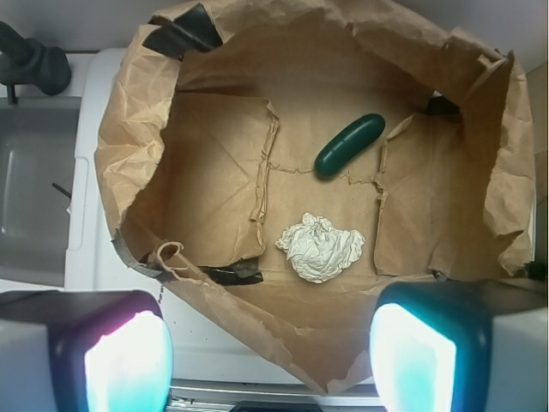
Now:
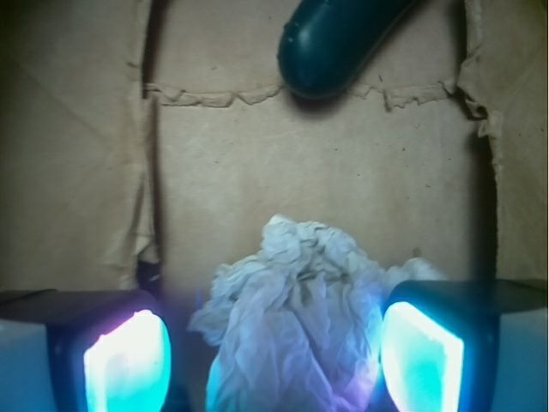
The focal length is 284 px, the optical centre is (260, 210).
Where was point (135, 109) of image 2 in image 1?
[263, 169]
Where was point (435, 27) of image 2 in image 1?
[372, 156]
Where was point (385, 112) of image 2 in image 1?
[348, 184]
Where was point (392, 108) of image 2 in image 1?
[351, 183]
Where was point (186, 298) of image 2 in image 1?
[268, 238]
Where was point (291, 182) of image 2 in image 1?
[311, 203]
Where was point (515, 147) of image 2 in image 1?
[395, 204]
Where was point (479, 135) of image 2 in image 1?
[378, 198]
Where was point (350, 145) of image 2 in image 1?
[334, 194]
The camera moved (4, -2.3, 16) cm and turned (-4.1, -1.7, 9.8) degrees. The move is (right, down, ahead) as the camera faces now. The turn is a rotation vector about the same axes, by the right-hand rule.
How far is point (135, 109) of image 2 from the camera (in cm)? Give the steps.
In image 1: (263, 169)
Lens distortion: small
Without the rotation = (263, 169) rotated by (4.1, 1.7, -9.8) degrees = (263, 147)
Disparity in x = 263 - 135 = 128 px
Pixels from centre = 263 - 260 = 3 px
Depth = (focal length * move right - pixels from centre * move ahead) / disparity = (284 * 4 - 3 * 16) / 128 = (1136 - 48) / 128 = 1088 / 128 = 8.5 cm
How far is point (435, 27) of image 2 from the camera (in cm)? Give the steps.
In image 1: (372, 156)
Lens distortion: too large to triangulate
Estimated depth ~ 8.7 cm
